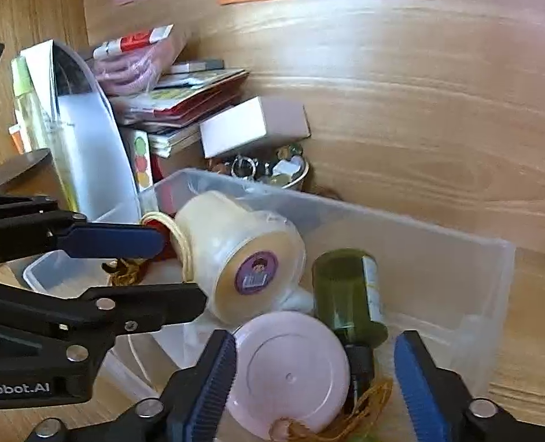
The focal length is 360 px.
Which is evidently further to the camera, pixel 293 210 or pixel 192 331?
pixel 293 210

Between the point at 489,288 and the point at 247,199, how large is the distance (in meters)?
0.18

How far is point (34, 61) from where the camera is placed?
28.2cm

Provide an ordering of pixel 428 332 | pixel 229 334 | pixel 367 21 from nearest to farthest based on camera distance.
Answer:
1. pixel 229 334
2. pixel 428 332
3. pixel 367 21

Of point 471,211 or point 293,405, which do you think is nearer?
point 293,405

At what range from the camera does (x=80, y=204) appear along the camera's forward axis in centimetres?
40.8

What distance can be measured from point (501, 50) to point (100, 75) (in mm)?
367

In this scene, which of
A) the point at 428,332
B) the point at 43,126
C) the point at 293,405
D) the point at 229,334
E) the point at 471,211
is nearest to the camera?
the point at 229,334

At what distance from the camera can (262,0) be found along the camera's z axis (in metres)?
0.30

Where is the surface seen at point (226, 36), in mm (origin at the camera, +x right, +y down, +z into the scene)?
(-52, -194, 340)

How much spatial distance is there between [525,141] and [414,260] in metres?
0.15

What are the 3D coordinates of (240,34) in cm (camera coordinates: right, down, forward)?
(-3.7, -19.1, 33.2)

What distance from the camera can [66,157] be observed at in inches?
15.14

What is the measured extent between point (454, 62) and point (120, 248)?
27.3 cm

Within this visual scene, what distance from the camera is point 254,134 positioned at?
28.8 cm

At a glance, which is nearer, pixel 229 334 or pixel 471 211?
pixel 229 334

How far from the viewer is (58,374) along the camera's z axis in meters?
0.08

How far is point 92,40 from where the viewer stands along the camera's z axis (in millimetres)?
444

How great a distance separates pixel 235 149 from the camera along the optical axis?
31.2cm

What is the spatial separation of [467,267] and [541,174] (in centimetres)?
14.1

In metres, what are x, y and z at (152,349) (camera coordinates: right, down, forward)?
(-0.085, 0.086, 0.226)

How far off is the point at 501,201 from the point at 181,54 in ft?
1.22

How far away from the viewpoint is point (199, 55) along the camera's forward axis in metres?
0.37
